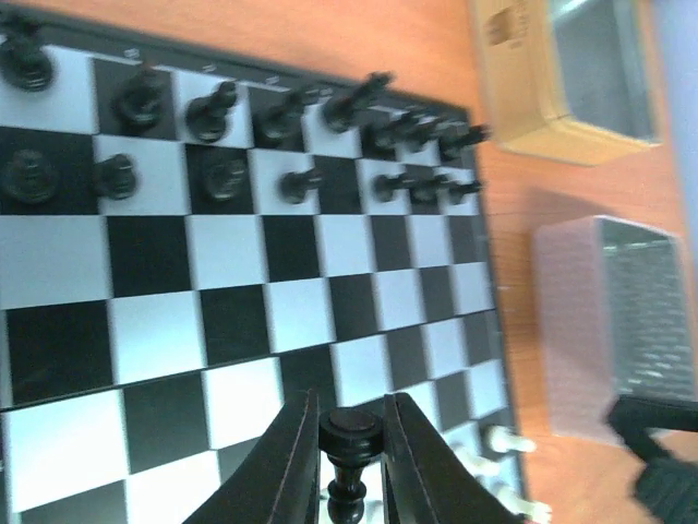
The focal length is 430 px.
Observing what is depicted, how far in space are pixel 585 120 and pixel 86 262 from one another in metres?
0.465

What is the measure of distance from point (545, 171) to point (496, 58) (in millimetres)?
111

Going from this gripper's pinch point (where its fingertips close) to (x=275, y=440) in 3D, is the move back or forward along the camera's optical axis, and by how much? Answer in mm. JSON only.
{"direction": "back", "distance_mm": 24}

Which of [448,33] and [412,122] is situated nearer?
[412,122]

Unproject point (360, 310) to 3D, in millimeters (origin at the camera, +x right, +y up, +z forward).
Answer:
(8, -25, 222)

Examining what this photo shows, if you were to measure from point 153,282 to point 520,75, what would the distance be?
293 millimetres

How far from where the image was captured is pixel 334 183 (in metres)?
0.223

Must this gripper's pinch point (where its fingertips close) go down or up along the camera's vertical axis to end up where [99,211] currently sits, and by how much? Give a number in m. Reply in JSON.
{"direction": "up", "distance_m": 0.054}

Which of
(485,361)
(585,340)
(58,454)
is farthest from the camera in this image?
(585,340)

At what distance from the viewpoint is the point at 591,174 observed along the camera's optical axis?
433 mm

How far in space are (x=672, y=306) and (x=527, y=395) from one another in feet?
0.676

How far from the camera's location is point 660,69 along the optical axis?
600 mm

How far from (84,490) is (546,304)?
0.320m

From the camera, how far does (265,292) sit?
0.193 meters

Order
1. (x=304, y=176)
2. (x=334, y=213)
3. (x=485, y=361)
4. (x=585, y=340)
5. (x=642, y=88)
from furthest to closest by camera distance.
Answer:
(x=642, y=88)
(x=585, y=340)
(x=485, y=361)
(x=334, y=213)
(x=304, y=176)

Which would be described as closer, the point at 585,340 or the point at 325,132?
the point at 325,132

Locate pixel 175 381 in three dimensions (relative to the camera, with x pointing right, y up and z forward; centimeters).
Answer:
(-6.7, -4.6, 16.6)

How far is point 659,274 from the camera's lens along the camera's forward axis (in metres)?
0.413

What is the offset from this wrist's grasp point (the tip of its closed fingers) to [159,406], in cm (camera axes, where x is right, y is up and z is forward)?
(-7.2, -2.0, 6.6)

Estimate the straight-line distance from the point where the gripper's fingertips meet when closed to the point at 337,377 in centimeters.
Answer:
11.5

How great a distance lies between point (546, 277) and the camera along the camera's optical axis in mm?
341

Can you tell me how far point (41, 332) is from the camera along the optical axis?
0.144 m

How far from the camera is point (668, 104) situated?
1.956 feet

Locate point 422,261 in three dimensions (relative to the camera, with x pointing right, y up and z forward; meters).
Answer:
(0.046, 0.001, 0.253)

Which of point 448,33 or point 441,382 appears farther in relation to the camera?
point 448,33

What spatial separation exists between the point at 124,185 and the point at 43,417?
85 mm

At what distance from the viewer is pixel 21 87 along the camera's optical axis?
0.488 feet
